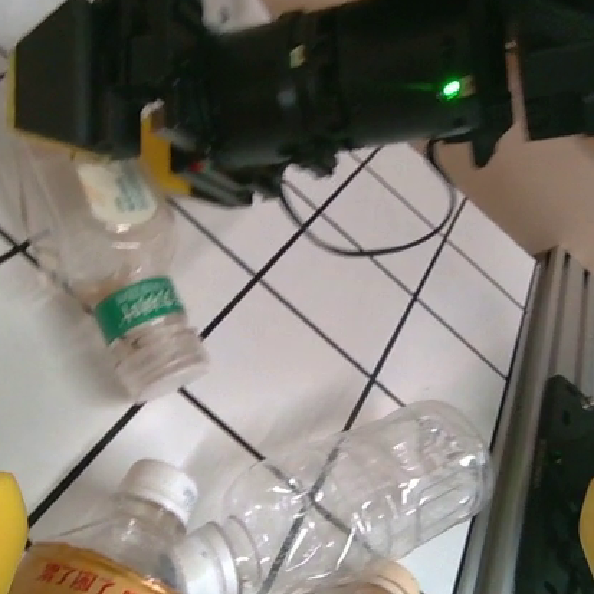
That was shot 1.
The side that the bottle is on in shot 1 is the left.
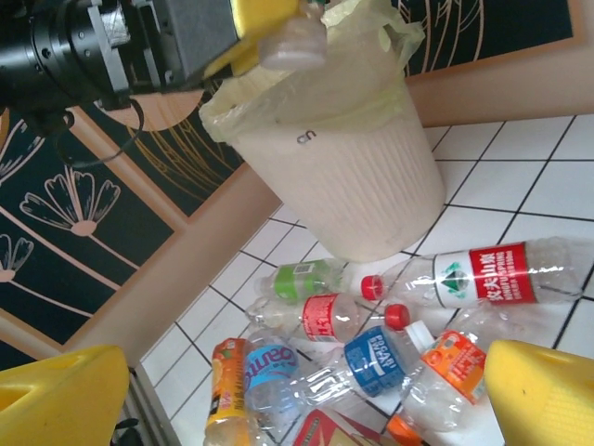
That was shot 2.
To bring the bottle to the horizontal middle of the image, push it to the left.
